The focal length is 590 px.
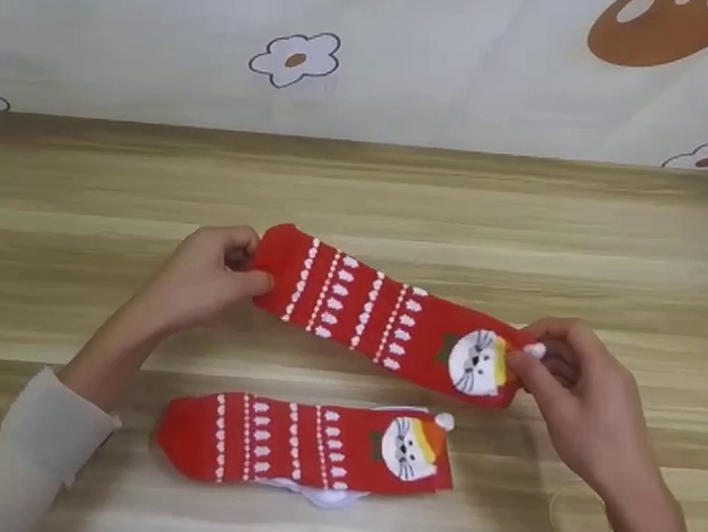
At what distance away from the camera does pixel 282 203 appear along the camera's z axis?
668 millimetres

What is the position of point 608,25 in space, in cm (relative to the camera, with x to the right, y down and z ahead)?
(21.6, -20.8, 57.0)

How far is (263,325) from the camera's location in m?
0.609

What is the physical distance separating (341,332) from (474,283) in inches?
8.18

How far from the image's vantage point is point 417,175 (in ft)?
2.344

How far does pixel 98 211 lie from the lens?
61.2cm

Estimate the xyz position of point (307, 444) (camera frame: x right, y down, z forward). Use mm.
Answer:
(-42, 161, 529)

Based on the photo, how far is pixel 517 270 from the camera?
701 mm

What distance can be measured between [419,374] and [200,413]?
0.654ft

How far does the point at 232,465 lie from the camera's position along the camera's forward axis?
0.508 meters

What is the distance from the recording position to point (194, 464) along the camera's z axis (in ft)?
1.620

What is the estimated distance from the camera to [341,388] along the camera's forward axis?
58.7cm

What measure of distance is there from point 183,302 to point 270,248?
4.00 inches

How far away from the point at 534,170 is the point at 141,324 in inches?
20.13

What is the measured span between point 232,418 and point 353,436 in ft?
0.372

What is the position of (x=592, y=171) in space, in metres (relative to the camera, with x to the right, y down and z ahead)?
(0.276, -0.109, 0.764)

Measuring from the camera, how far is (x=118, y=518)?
49.1 centimetres
